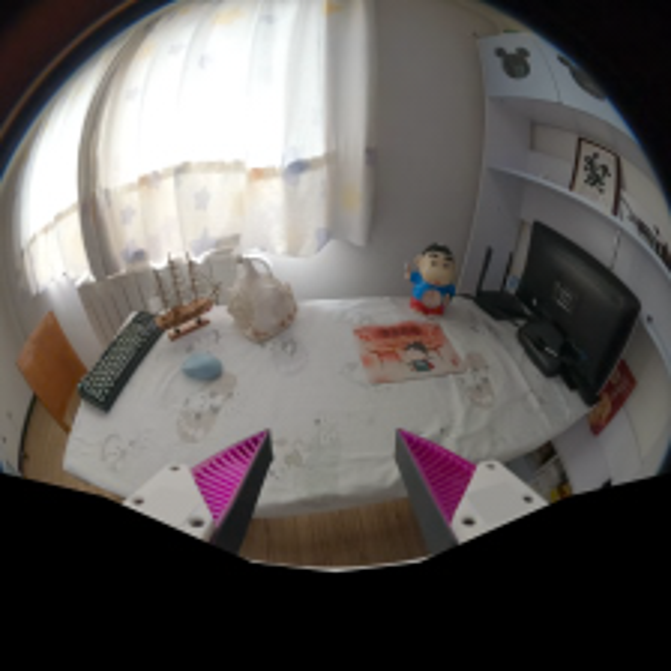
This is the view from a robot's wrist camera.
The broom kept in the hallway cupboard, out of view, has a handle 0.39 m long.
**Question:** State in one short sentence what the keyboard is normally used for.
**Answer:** It is used for typing text and commands into a computer.

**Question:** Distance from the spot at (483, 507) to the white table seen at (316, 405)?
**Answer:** About 0.457 meters.

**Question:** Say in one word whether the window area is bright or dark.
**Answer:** Bright

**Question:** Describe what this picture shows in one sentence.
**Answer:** A two-jawed gripper faces a cloth-covered table holding a keyboard, a model ship, a cartoon figure, a monitor and a few other items, beside a curtained window.

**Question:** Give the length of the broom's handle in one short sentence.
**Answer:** The broom's handle is 0.39 m long.

